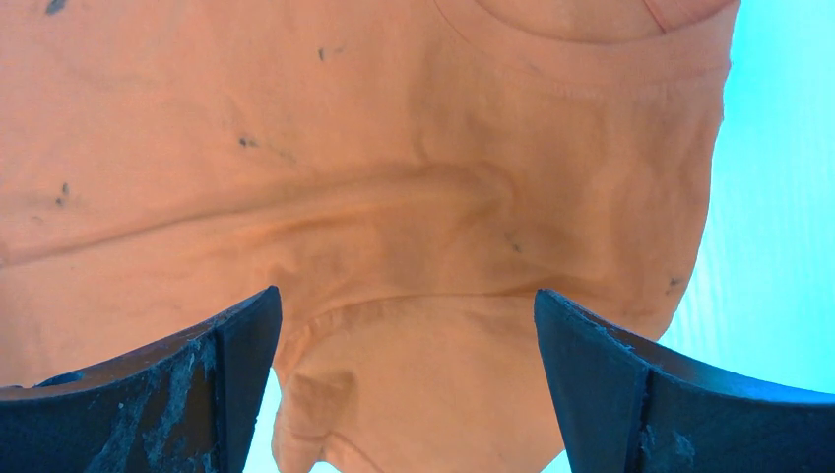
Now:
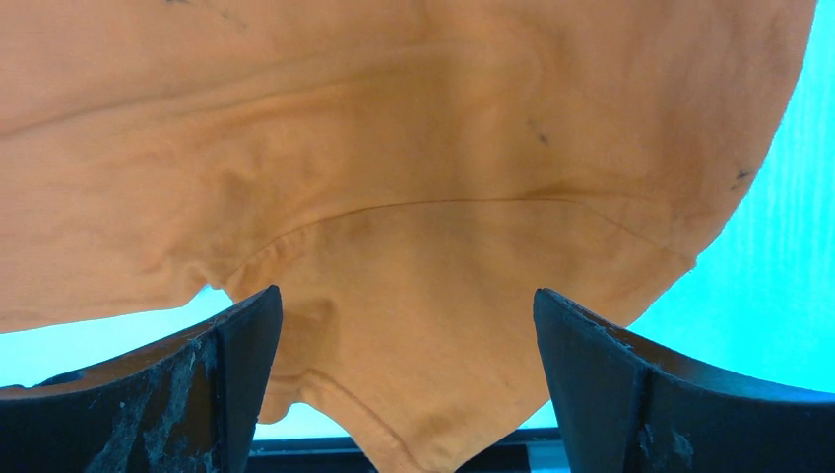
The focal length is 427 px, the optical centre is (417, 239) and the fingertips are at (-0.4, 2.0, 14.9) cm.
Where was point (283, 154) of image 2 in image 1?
[317, 254]
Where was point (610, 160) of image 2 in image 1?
[570, 266]
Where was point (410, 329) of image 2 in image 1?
[416, 401]
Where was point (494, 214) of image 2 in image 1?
[482, 306]
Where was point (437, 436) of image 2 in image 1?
out of view
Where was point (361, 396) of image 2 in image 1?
[376, 459]
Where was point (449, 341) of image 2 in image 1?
[449, 414]
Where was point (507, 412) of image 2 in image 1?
out of view
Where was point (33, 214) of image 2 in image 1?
[134, 293]
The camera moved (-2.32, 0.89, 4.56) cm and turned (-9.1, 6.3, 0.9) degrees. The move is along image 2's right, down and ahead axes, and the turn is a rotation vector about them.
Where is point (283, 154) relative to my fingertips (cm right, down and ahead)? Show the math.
Same point in image 1: (317, 254)
Lens distortion: small
Without the rotation = (317, 254) rotated by (9.1, -6.3, -0.9) degrees = (265, 187)
Disparity in y = 187 − 154 = 33 px
Pixels from centre = 187 − 239 = -52 px
Depth = (focal length × move down − pixels from centre × move ahead) ÷ disparity = (427 × 0.89 − (-52) × 4.56) ÷ 33 = (380.03 − (-237.12)) ÷ 33 = 617.15 ÷ 33 = 18.7 cm
Right of the camera = (x − centre x) × depth ÷ focal length = (283 − 417) × 18.7 ÷ 427 = -5.9 cm
Down from the camera = (y − centre y) × depth ÷ focal length = (154 − 239) × 18.7 ÷ 427 = -3.7 cm
Offset = (right, down, depth) − fingertips = (-5.9, -3.7, 18.7) − (-0.4, 2.0, 14.9) = (-5.5, -5.7, 3.8) cm
Between the fingers? no
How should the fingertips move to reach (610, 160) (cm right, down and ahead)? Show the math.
Same point in image 1: (570, 266)
Lens distortion: small
Without the rotation = (570, 266) rotated by (9.1, -6.3, -0.9) degrees = (519, 196)
Disparity in x = 519 − 610 = -91 px
Pixels from centre = 519 − 417 = 102 px
Depth = (focal length × move right − pixels from centre × move ahead) ÷ disparity = (427 × (-2.32) − 102 × 4.56) ÷ (-91) = (-990.64 − 465.12) ÷ (-91) = -1455.76 ÷ (-91) = 16.0 cm
Right of the camera = (x − centre x) × depth ÷ focal length = (610 − 417) × 16.0 ÷ 427 = 7.2 cm
Down from the camera = (y − centre y) × depth ÷ focal length = (160 − 239) × 16.0 ÷ 427 = -3.0 cm
Offset = (right, down, depth) − fingertips = (7.2, -3.0, 16.0) − (-0.4, 2.0, 14.9) = (7.6, -5.0, 1.1) cm
Between the fingers? no
